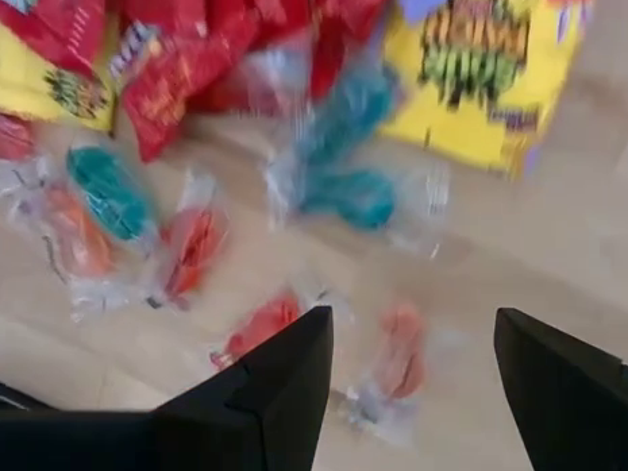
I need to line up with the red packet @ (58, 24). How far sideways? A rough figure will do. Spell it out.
Thirteen centimetres to the left
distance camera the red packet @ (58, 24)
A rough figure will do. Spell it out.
Seventeen centimetres
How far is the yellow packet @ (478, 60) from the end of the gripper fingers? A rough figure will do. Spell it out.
Ten centimetres
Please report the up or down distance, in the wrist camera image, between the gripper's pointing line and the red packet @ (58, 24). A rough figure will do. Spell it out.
Eight centimetres up
